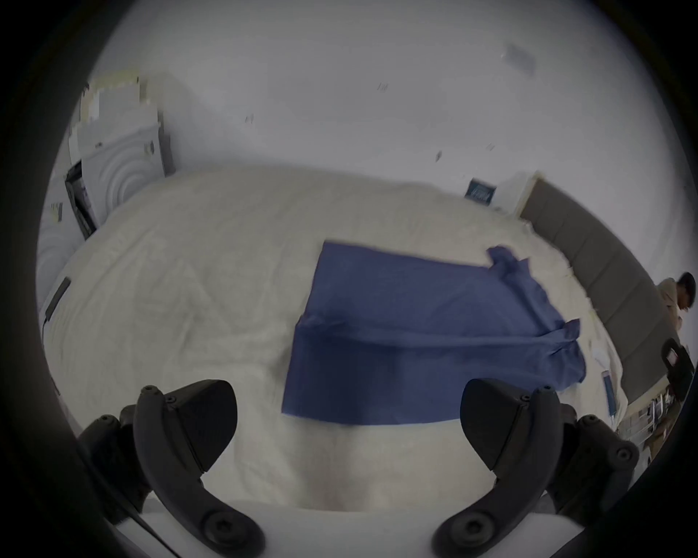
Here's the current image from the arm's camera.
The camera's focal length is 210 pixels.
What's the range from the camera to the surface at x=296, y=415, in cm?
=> Somewhere near 20.0 cm.
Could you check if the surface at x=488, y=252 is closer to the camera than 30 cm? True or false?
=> False.
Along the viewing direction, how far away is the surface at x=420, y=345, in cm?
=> Approximately 29.0 cm.
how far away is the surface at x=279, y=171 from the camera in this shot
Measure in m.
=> 0.788 m from the camera.
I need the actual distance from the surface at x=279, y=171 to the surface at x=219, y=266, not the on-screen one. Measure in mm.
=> approx 638 mm
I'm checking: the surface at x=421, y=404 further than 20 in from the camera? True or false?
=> False.
